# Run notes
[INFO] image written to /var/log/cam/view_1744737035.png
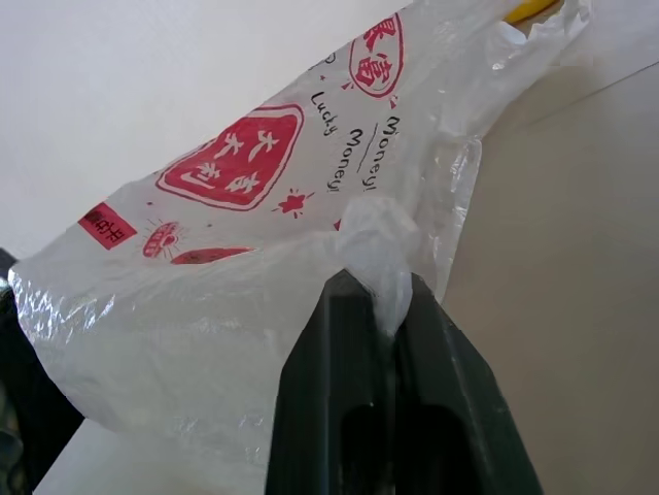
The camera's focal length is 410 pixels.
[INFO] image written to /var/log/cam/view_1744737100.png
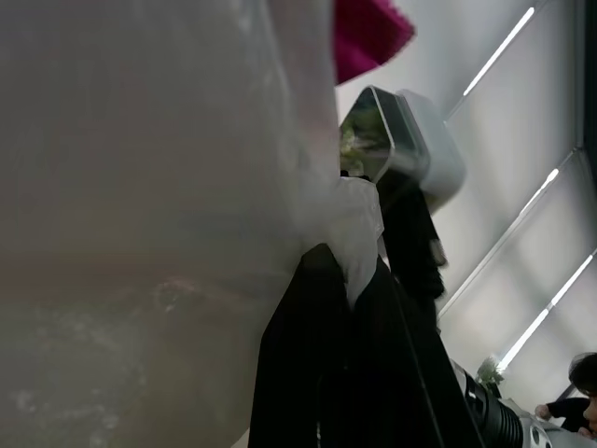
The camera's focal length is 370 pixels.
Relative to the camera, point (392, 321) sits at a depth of 6.3 centimeters.
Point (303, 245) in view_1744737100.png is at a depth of 8.9 centimeters.
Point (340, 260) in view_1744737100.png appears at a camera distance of 7.6 centimeters.
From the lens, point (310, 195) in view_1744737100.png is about 9.0 centimeters away.
